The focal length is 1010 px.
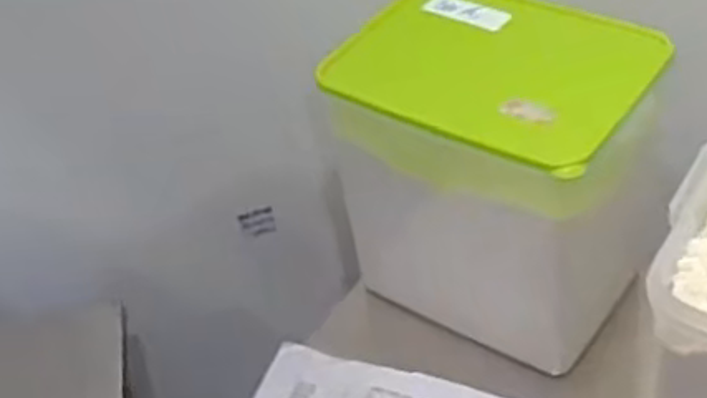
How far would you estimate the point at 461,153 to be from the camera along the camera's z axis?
941mm

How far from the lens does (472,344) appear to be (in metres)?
1.106

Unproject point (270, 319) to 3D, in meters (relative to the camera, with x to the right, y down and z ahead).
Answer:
(-0.114, 0.167, 1.416)

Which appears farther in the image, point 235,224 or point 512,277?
point 235,224

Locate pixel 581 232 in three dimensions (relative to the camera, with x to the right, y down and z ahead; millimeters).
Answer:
(223, 33, 981)

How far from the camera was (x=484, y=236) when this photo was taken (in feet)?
3.372

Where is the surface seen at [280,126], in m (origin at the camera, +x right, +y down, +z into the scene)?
(-0.102, -0.102, 1.432)

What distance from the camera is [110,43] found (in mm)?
1310

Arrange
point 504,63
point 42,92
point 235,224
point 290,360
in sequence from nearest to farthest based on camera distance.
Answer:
point 504,63, point 290,360, point 42,92, point 235,224

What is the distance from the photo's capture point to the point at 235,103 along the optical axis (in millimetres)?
1405

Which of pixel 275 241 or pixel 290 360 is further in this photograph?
pixel 275 241

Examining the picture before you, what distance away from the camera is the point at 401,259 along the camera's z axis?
3.645 ft

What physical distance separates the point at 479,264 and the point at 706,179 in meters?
0.478

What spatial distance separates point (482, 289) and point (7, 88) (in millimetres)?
617

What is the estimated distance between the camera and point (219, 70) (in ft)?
4.563

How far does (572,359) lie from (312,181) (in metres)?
0.532

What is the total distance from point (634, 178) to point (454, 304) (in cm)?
24.7

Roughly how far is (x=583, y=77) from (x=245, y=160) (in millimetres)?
589

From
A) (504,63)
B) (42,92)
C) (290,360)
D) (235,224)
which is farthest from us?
(235,224)

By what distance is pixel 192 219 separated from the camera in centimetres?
136.1

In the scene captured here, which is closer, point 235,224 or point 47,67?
point 47,67

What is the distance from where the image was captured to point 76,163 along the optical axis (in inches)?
50.65

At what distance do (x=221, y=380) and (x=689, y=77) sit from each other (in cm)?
88.4
